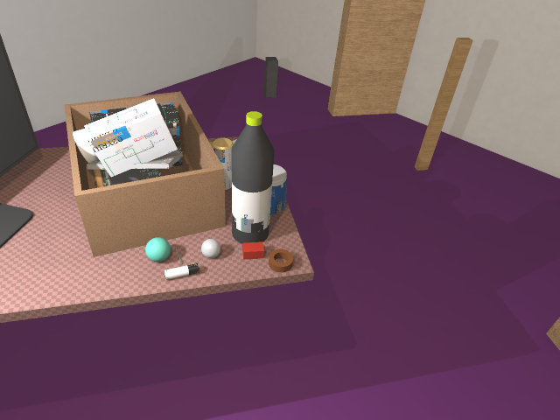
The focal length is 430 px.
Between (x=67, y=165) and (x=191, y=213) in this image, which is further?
(x=67, y=165)

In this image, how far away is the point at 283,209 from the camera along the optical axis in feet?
3.565

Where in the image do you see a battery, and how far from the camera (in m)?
(181,271), 0.891 m

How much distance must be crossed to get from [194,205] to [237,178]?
0.137 meters

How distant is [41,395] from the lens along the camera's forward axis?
1.579 metres

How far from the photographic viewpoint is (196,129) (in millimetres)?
1045

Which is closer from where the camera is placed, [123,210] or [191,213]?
[123,210]

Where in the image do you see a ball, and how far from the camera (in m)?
(211, 248), 0.923 m

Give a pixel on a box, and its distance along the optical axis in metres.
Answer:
[130, 137], 0.917 metres

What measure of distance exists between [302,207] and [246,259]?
159.0 centimetres

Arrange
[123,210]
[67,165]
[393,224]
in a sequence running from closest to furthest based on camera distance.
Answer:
[123,210], [67,165], [393,224]

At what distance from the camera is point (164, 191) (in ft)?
2.943

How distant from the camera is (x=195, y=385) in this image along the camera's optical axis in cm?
165.0

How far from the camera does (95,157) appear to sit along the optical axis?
3.282ft

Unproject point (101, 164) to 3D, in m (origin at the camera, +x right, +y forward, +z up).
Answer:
(-0.406, 0.966, 0.102)

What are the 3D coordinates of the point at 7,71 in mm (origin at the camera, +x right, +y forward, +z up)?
(-607, 949, 309)

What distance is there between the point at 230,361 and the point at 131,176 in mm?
991

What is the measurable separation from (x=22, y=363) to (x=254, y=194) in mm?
1386

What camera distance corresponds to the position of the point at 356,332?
1887mm

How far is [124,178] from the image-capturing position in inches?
41.50
